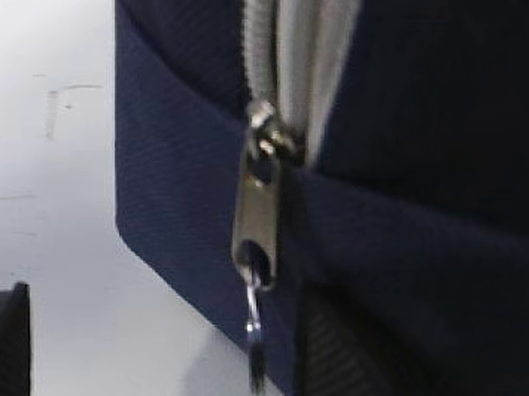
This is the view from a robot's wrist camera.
Operator: Is the robot's tool lined up with the zipper slider at (268, 146), allowing 2 cm of error? Return JSON.
Robot: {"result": false}
Operator: wrist cam: the bag at (377, 151) above or below the jaws' center line, how far
[centimeters] A rough figure will do. Return JSON. Use signs: + is up.
Robot: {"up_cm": 4}
Operator: How far to the left or right of where the gripper is pointing is the bag at (377, 151) in centimeters? A rough figure will do. Return JSON. Count right as positive.
Robot: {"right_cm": 3}
